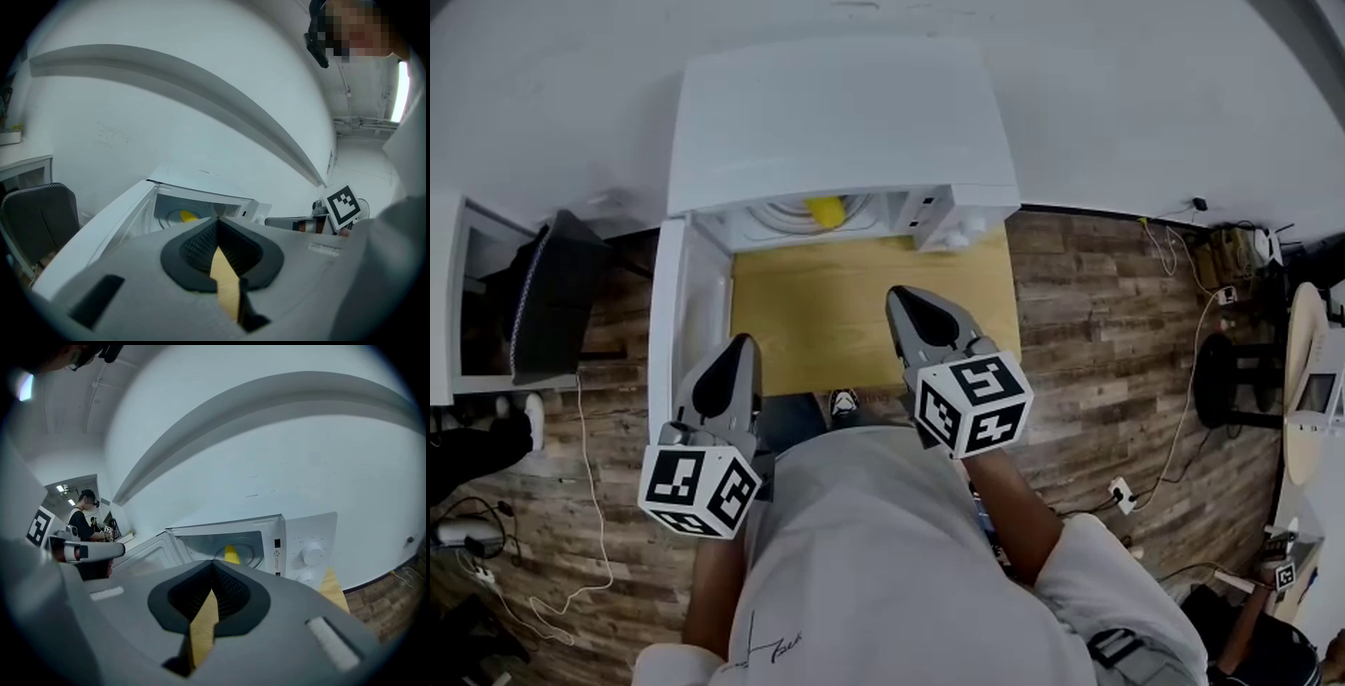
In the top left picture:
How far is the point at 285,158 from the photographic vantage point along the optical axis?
952 millimetres

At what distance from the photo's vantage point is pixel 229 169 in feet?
2.362

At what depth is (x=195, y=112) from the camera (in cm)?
55.4

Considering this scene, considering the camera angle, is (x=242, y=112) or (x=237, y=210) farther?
(x=242, y=112)

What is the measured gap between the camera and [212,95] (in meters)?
0.566

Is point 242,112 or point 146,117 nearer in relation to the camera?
point 146,117

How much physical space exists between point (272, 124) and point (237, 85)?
1.297 feet

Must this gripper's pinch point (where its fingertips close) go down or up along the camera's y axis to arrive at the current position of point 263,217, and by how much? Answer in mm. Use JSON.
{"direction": "down", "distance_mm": 141}

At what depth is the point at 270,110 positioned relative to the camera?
55.6cm

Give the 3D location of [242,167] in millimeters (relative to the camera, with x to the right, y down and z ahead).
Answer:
(218, -14, 760)

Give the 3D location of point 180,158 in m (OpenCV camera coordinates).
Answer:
(-0.206, -0.067, 0.580)

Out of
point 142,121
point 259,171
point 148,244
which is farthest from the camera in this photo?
point 259,171

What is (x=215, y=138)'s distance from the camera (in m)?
0.635

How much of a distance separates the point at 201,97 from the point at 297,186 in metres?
1.575

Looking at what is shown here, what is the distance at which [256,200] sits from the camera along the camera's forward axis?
0.354 metres

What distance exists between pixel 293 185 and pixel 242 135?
105.3cm

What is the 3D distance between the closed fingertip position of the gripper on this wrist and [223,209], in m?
0.360

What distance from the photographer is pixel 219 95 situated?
1.854ft

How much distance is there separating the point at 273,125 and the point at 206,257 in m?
0.849

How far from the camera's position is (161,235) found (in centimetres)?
6.7

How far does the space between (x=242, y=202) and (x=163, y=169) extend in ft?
1.011

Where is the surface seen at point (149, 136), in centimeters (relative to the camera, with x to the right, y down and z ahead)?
(-36.4, -19.0, 49.1)

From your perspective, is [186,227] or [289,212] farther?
[289,212]

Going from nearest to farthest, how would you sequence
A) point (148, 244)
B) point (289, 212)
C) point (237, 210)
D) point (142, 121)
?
point (148, 244), point (237, 210), point (142, 121), point (289, 212)

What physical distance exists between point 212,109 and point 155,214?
2.165 feet

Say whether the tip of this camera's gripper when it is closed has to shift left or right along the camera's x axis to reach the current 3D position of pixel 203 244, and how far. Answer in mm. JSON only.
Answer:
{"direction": "left", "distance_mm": 18}

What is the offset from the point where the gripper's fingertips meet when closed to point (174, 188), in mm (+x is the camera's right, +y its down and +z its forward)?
(-109, -6, 132)
